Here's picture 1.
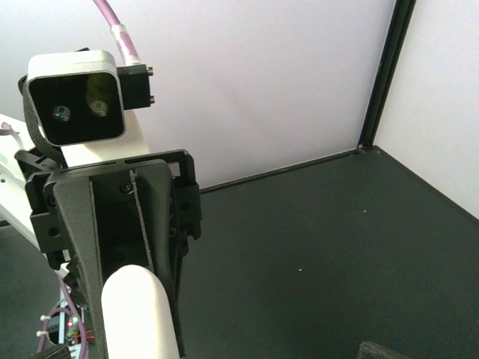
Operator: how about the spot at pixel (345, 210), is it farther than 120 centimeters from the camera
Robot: no
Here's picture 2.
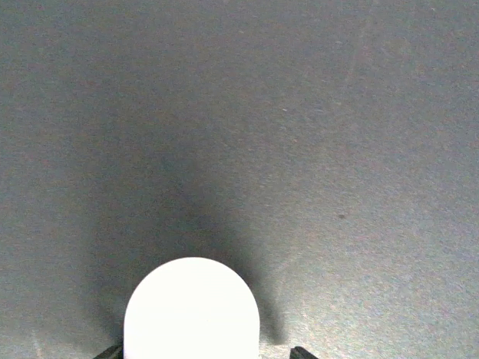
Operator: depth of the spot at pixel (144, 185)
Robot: Roughly 10.3 centimeters from the viewpoint.
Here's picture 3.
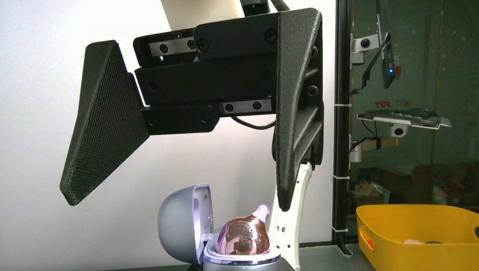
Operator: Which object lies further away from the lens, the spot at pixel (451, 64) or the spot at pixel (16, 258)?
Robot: The spot at pixel (451, 64) is farther.
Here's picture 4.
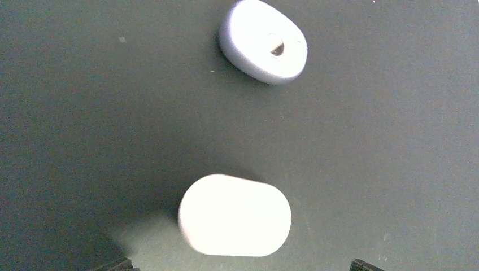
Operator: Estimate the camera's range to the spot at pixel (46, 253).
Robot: That's 10.3 centimeters.
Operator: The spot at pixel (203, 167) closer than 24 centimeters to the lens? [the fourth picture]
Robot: yes
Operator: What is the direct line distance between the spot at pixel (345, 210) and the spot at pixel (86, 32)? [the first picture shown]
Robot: Roughly 63.3 centimeters.
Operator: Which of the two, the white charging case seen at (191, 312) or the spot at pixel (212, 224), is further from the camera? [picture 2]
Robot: I think the spot at pixel (212, 224).
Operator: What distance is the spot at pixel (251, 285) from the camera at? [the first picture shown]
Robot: It's roughly 59.3 centimeters from the lens.
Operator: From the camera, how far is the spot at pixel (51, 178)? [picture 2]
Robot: The camera is 9.8 centimeters from the spot at pixel (51, 178).
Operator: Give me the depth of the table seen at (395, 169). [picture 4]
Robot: I'd estimate 24.6 centimeters.
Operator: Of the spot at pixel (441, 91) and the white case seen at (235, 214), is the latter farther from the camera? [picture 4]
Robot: no
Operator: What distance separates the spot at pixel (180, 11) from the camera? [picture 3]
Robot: 15.0 centimeters from the camera.
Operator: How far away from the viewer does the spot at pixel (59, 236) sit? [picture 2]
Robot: 9.9 centimeters or so.
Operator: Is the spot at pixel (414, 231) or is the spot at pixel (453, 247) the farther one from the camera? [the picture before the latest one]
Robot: the spot at pixel (414, 231)
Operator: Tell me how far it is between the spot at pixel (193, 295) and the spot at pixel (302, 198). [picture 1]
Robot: That's roughly 34.8 centimeters.
